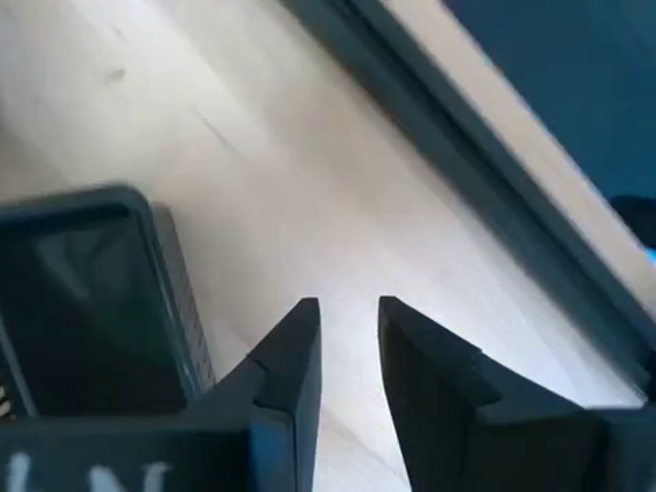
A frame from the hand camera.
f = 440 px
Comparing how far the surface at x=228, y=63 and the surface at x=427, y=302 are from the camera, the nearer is the surface at x=228, y=63.
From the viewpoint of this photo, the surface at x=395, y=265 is 17 centimeters away.
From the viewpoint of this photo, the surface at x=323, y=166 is 16 centimeters away.
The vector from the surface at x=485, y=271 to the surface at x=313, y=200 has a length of 7 centimeters.
